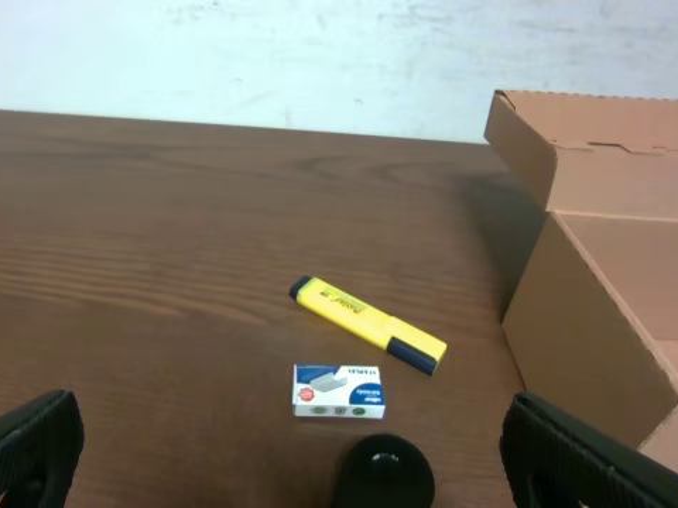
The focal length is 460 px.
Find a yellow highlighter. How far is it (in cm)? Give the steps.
Position in the image: (406, 343)
Endpoints: (297, 283), (440, 360)
Apparent size = √((440 - 297)² + (360 - 283)²) = 162 px
Real size ≈ 11.3 cm
Depth = focal length · real size / apparent size = 460 · 11.3 / 162 = 32.1 cm
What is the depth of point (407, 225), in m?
0.44
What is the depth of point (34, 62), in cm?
59.2
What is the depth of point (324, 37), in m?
0.54
